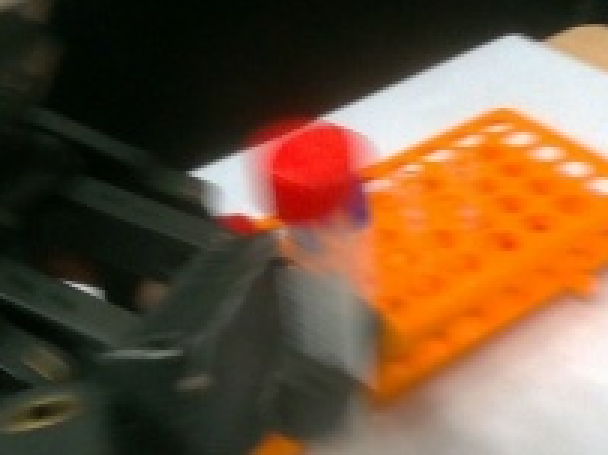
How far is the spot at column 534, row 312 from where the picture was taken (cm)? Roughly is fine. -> 33 cm
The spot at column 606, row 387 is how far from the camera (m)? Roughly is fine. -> 0.28 m
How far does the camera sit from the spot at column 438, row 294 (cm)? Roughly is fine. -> 29 cm
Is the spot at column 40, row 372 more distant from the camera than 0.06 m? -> Yep
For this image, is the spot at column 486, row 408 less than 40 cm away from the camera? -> Yep
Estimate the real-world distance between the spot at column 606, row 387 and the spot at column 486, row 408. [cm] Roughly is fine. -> 6 cm
